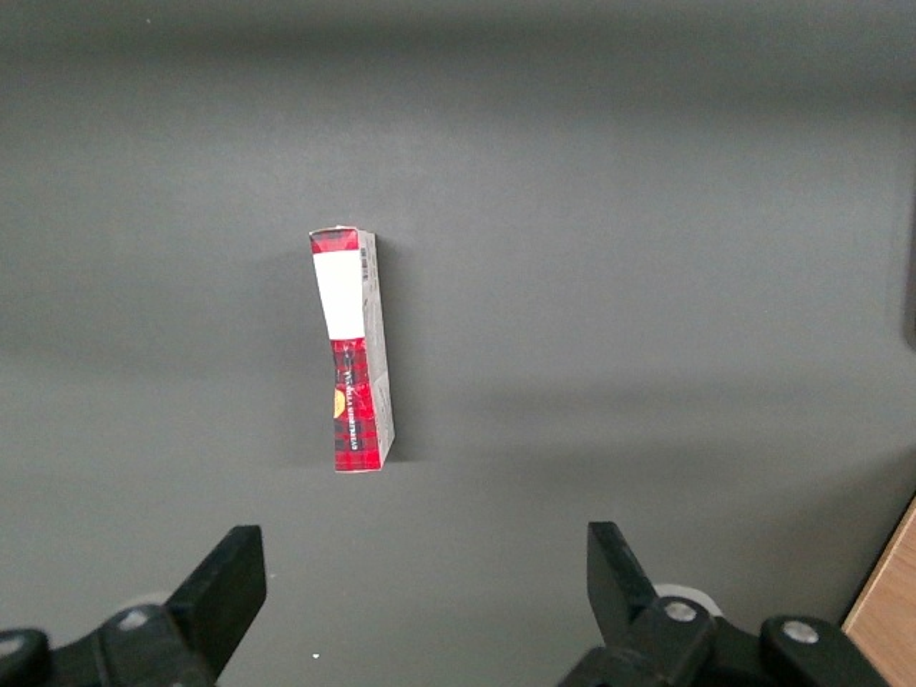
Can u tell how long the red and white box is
0.208 m
